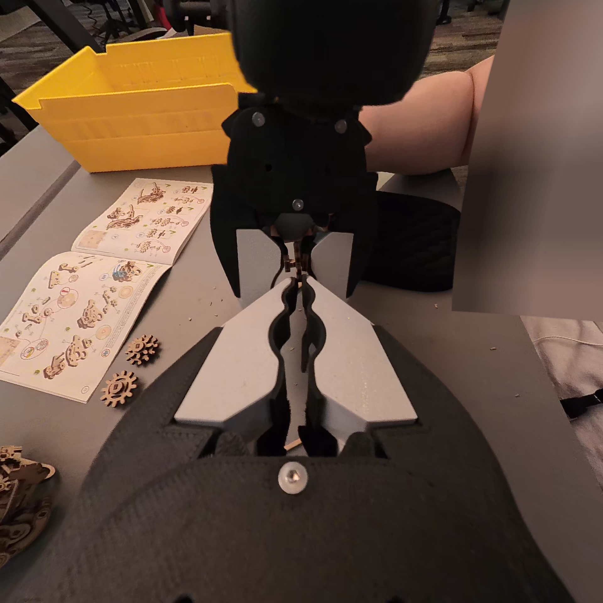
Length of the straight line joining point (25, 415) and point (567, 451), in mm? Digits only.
419
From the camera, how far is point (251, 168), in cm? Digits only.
12.7
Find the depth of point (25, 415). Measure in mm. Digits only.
213
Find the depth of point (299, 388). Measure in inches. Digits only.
8.3
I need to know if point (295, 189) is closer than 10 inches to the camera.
yes
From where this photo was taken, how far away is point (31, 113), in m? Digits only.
0.327
